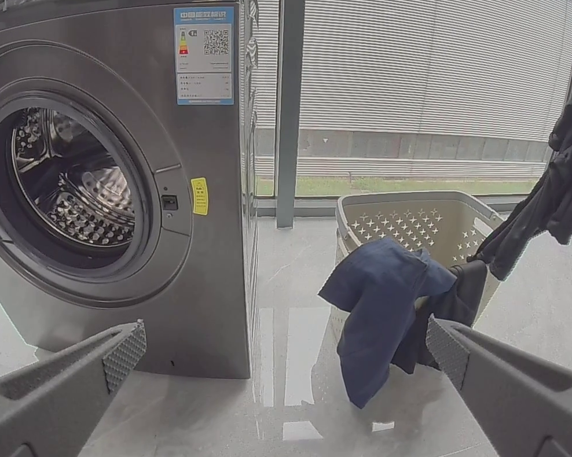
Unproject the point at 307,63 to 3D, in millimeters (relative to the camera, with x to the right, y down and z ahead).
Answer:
(80, -601, 992)

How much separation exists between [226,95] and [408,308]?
416 mm

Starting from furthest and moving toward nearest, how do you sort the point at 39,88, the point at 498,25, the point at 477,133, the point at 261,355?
the point at 477,133, the point at 498,25, the point at 261,355, the point at 39,88

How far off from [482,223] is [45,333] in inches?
42.26

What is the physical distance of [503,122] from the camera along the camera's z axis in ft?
3.833

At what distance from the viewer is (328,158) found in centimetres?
121.7

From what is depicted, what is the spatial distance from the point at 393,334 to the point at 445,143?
3.460 ft

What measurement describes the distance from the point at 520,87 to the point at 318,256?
1211 mm

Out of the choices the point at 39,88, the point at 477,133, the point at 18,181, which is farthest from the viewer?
the point at 477,133

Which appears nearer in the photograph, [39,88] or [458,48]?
[39,88]

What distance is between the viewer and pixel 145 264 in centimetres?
45.9

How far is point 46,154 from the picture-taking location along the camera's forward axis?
632 mm

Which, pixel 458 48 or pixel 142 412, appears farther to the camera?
pixel 458 48

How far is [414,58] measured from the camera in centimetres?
99.4

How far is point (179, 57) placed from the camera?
285 millimetres

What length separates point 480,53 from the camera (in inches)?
38.70

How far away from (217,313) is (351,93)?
36.96 inches

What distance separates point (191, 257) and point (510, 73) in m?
1.473

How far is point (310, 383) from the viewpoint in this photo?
666 millimetres

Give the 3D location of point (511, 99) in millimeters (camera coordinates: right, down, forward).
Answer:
(1054, -555, 1104)

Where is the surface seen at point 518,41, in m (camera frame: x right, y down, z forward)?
(1.042, -0.774, 0.950)

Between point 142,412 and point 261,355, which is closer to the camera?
point 142,412

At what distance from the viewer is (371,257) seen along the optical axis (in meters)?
0.480
